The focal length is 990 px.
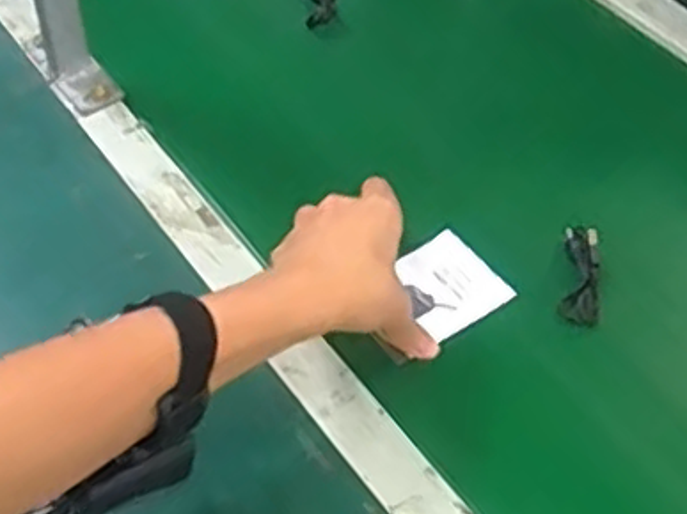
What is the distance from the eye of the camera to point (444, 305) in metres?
0.667

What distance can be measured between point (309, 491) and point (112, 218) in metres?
0.252

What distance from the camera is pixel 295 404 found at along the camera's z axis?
59.5 centimetres

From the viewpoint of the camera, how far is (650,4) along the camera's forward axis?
34.67 inches

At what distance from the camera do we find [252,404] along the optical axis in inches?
23.21

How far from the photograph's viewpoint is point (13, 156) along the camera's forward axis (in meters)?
0.715

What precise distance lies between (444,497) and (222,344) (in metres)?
0.171

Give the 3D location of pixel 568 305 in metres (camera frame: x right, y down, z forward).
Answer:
(0.145, 0.033, 0.669)

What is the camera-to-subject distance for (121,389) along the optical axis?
1.411ft

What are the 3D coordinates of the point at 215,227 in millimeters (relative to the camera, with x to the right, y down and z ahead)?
(-89, -20, 688)

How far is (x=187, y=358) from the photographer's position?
18.16 inches

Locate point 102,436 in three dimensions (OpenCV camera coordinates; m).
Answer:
(-0.107, 0.080, 0.428)

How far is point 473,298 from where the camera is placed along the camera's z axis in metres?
0.669

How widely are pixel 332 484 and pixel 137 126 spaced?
1.097 feet

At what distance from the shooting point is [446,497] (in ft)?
1.838
